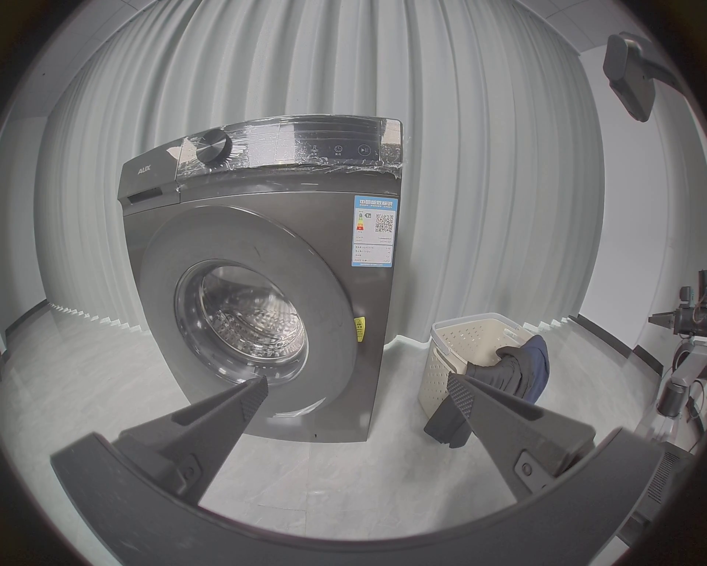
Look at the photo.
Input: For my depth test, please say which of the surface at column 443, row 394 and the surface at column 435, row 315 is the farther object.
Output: The surface at column 435, row 315
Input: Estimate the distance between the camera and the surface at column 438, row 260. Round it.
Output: Around 89 cm
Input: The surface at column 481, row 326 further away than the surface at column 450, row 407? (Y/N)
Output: Y
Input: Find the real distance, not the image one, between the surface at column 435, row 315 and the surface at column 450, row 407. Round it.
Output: Around 60 cm
